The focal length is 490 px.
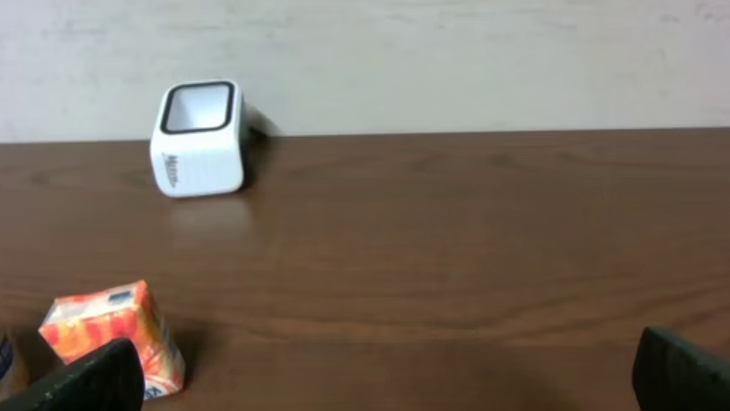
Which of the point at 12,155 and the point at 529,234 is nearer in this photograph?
the point at 529,234

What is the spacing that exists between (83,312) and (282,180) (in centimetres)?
28.5

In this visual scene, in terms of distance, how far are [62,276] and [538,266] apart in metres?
0.39

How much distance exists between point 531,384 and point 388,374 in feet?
0.28

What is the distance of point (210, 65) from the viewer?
0.60m

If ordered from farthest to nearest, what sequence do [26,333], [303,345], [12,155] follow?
[12,155], [26,333], [303,345]

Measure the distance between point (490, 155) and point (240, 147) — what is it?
0.27m

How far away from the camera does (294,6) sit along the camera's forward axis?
54.8 cm

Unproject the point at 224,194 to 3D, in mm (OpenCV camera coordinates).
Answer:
(-145, -12, 509)

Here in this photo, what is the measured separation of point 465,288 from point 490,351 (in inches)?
2.44

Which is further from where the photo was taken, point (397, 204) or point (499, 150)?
point (499, 150)

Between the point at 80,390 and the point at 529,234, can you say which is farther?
the point at 529,234

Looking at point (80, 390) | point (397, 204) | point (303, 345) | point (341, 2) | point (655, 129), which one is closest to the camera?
point (80, 390)

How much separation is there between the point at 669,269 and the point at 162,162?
1.477ft

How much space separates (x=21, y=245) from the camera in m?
0.46

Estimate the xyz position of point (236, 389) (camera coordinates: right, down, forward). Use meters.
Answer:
(-0.078, 0.112, 0.300)

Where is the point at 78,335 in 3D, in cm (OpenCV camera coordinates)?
(-15.1, 6.8, 26.1)

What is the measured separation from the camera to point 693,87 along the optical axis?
554mm

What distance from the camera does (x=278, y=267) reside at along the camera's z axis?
1.310ft

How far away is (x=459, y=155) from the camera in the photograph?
551 mm

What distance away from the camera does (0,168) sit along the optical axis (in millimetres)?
608

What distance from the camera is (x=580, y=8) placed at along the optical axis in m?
0.52

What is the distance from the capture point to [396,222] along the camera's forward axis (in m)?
0.44
